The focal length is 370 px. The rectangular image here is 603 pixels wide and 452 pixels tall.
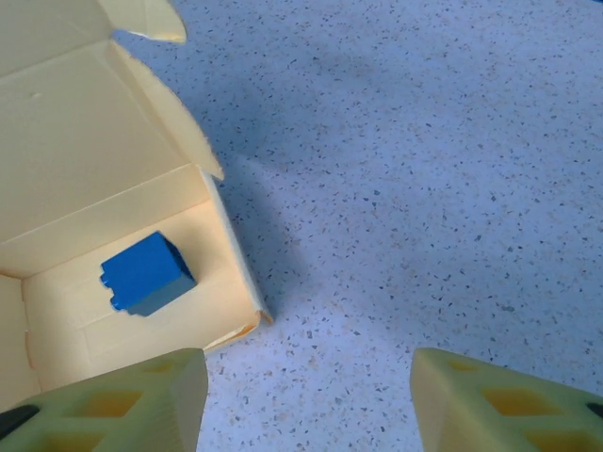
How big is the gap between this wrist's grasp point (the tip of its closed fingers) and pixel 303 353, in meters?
0.133

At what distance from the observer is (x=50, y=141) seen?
16.2 cm

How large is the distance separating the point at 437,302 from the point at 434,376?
0.157 m

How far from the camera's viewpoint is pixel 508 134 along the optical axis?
267 mm

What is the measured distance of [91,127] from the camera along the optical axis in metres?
0.164

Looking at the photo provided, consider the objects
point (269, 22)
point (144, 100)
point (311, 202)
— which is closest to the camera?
point (144, 100)

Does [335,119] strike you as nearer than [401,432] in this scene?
No

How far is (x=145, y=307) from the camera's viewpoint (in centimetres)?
22.1

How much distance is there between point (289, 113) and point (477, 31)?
0.574 ft

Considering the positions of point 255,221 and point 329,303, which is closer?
point 329,303

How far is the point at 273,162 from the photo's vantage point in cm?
27.1

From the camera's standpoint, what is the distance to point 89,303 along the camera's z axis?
0.786ft

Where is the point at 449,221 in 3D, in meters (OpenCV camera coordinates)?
(0.098, -0.005, 0.244)

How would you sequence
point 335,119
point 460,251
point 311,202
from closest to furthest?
point 460,251, point 311,202, point 335,119

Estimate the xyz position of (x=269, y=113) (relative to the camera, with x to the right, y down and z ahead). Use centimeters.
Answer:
(-2.6, -9.1, 28.9)

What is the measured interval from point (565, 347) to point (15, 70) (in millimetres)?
294

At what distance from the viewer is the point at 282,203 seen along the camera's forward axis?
0.847 ft

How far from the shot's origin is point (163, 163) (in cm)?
20.5

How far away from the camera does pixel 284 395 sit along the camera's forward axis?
0.694 ft

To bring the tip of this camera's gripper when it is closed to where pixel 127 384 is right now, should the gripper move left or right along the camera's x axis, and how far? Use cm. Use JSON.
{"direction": "left", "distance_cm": 3.6}

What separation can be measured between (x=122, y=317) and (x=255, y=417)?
0.345 ft

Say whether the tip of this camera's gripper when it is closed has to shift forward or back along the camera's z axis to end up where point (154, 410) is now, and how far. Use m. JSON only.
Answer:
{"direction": "back", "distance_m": 0.028}

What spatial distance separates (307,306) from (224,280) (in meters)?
0.056

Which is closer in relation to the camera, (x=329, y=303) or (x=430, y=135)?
(x=329, y=303)

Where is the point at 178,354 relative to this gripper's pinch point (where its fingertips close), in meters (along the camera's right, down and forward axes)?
(-0.031, -0.005, -0.007)

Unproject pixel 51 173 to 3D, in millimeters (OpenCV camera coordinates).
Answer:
(-123, -27, 178)
